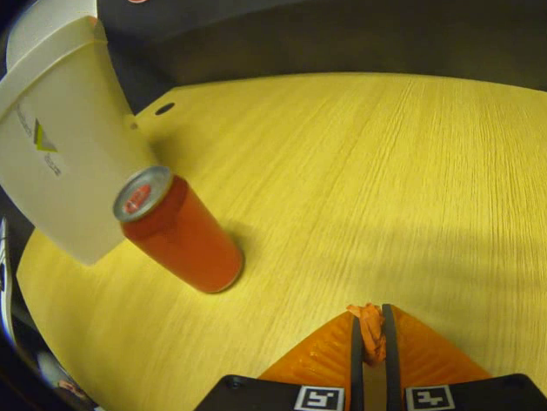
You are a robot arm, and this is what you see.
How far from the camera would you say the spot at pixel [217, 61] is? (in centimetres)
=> 55.6
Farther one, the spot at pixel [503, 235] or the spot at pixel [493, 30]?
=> spot at pixel [493, 30]
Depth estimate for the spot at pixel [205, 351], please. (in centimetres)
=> 20.1
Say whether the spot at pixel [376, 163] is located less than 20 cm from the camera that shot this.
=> No
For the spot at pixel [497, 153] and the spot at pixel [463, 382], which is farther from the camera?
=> spot at pixel [497, 153]
